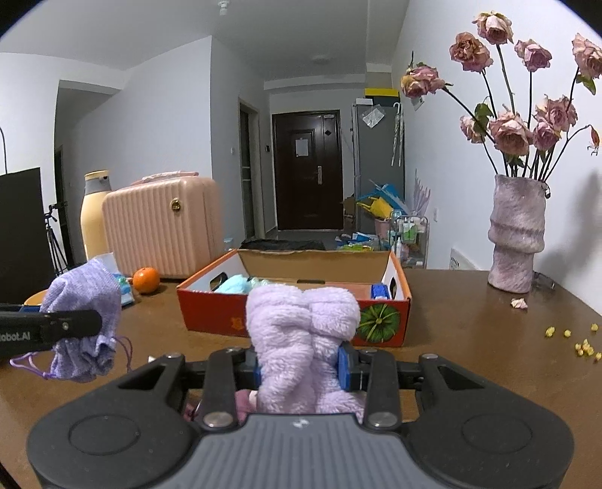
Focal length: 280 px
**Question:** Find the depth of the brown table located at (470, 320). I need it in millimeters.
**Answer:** 394 mm.

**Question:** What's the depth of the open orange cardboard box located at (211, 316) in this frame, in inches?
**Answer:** 15.3 in.

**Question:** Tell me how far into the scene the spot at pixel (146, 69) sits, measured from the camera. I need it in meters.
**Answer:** 2.319 m.

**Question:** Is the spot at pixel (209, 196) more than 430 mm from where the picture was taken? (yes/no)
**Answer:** Yes.

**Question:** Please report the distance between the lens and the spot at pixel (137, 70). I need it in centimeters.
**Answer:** 233.1 cm.

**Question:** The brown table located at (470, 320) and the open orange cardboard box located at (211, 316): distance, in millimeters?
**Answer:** 408 mm.

